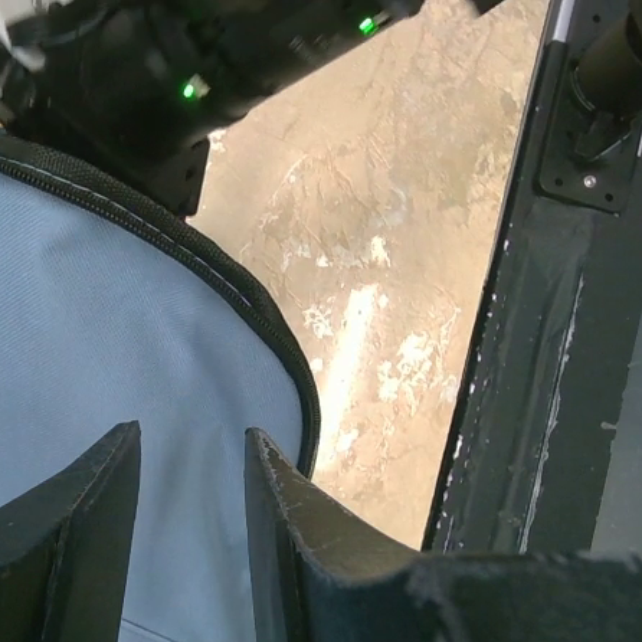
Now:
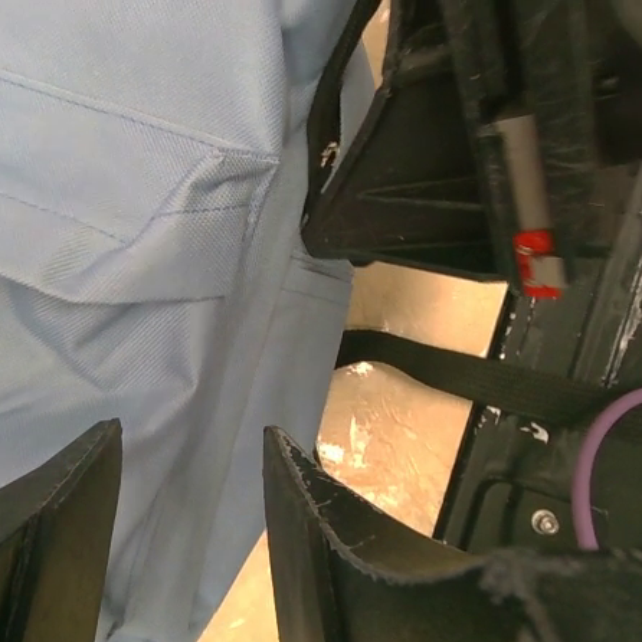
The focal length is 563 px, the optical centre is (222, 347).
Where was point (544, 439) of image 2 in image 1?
out of view
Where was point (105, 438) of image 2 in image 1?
on the gripper
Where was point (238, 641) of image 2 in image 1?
out of view
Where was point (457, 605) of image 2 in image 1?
on the gripper
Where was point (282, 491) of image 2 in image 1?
on the gripper
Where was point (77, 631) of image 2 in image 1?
on the gripper
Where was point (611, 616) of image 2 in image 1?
on the gripper
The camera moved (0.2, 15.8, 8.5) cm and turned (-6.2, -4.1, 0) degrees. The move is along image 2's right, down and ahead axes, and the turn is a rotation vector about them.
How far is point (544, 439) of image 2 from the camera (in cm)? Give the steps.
In image 1: out of view, so can't triangulate
Depth by eye: about 31.3 cm
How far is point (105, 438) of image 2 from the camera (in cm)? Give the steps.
In image 1: it moves with the camera, so can't triangulate
Depth by eye: about 13.1 cm
